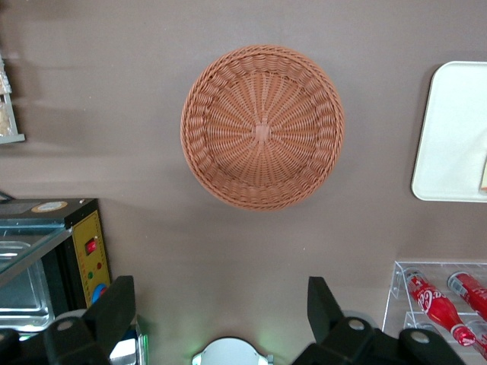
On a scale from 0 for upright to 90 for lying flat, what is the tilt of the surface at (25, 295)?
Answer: around 87°
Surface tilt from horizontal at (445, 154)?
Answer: around 1°
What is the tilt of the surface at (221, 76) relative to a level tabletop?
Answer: around 55°
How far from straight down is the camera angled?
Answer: around 15°
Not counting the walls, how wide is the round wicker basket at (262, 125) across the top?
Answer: around 0.274 meters
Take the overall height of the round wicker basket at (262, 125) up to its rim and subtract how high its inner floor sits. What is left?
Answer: around 0.049 meters
